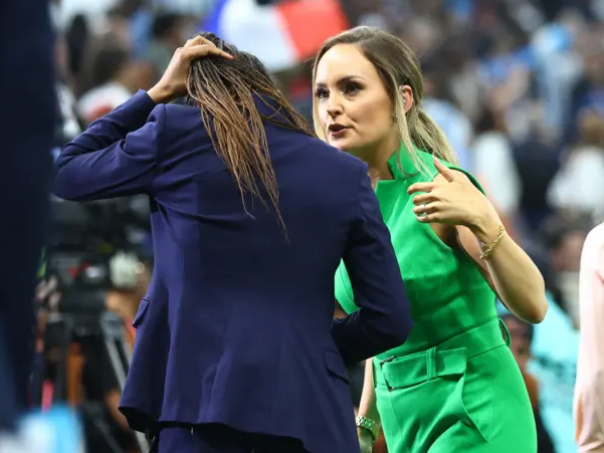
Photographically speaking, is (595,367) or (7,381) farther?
(595,367)

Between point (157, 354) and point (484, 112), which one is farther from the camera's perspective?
point (484, 112)

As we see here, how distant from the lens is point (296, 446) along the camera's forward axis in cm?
595

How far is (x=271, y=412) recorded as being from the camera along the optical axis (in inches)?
229

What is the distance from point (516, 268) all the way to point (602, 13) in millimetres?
32911

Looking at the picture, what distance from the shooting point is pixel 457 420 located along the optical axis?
734cm

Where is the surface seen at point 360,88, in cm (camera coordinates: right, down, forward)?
(17, -40, 773)

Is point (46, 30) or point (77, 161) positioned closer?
point (46, 30)

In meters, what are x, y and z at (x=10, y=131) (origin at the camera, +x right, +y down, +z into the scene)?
(-0.39, -0.13, 3.56)

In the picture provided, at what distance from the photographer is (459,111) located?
24.2 meters

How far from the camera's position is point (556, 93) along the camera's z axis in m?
32.3

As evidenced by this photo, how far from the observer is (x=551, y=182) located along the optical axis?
23362mm

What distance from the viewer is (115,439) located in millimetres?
12046

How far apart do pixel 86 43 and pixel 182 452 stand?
14182 millimetres

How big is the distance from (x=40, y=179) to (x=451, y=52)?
23.7 metres

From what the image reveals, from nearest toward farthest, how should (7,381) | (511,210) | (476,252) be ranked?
(7,381) → (476,252) → (511,210)

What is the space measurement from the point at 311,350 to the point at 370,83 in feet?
6.24

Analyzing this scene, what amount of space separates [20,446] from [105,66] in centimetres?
1423

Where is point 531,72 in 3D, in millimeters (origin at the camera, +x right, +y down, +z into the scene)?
(2758, -1851, 32378)

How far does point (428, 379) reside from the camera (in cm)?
737

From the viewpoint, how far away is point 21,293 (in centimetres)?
362

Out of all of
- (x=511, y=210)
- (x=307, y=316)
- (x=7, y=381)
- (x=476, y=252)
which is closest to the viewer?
(x=7, y=381)

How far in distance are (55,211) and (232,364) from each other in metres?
6.18
